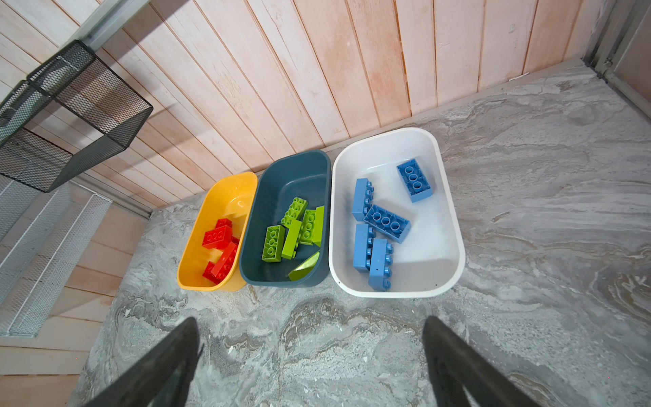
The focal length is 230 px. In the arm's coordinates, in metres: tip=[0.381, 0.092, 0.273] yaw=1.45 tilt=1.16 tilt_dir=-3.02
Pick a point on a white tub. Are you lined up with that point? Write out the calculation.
White tub: pixel (430, 255)
Spot straight below the gripper: (412, 364)
Offset right in the image: about 0.055 m
Offset up in the image: about 0.121 m
Image right, in the arm's axes = (cos(yaw), sin(yaw)) = (cos(1.45), sin(1.45)) = (0.121, 0.993)
Image up, in the arm's axes = (-sin(yaw), cos(yaw)) = (-0.993, 0.121)
Move = offset right * image right + offset up * image up = 0.055 * (0.121, 0.993) + 0.121 * (-0.993, 0.121) = (-0.113, 0.069) m
Goal = tip + move = (0.381, 0.092) + (-0.113, 0.069) = (0.268, 0.161) m
Length of the move = sqrt((-0.113)^2 + 0.069^2) = 0.132 m
Lined up (within 0.02 m)? 0.132 >= 0.02, so no
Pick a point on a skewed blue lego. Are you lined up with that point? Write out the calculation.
Skewed blue lego: pixel (392, 225)
Spot straight below the gripper: (412, 364)
Offset right in the image: about 0.013 m (measured parallel to the ground, though from here the point appears left of the landing spot)
Offset up in the image: about 0.166 m
Image right, in the arm's axes = (cos(yaw), sin(yaw)) = (cos(1.45), sin(1.45)) = (0.121, 0.993)
Image up, in the arm's axes = (-sin(yaw), cos(yaw)) = (-0.993, 0.121)
Move = offset right * image right + offset up * image up = 0.013 * (0.121, 0.993) + 0.166 * (-0.993, 0.121) = (-0.163, 0.033) m
Goal = tip + move = (0.381, 0.092) + (-0.163, 0.033) = (0.218, 0.125) m
Length of the move = sqrt((-0.163)^2 + 0.033^2) = 0.166 m
Lined up (within 0.02 m)? 0.166 >= 0.02, so no
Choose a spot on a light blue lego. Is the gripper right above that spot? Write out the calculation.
Light blue lego: pixel (365, 233)
Spot straight below the gripper: (412, 364)
Offset right in the image: about -0.028 m
Offset up in the image: about 0.156 m
Image right, in the arm's axes = (cos(yaw), sin(yaw)) = (cos(1.45), sin(1.45)) = (0.121, 0.993)
Image up, in the arm's axes = (-sin(yaw), cos(yaw)) = (-0.993, 0.121)
Move = offset right * image right + offset up * image up = -0.028 * (0.121, 0.993) + 0.156 * (-0.993, 0.121) = (-0.158, -0.009) m
Goal = tip + move = (0.381, 0.092) + (-0.158, -0.009) = (0.223, 0.083) m
Length of the move = sqrt((-0.158)^2 + (-0.009)^2) = 0.158 m
Lined up (within 0.02 m)? 0.158 >= 0.02, so no
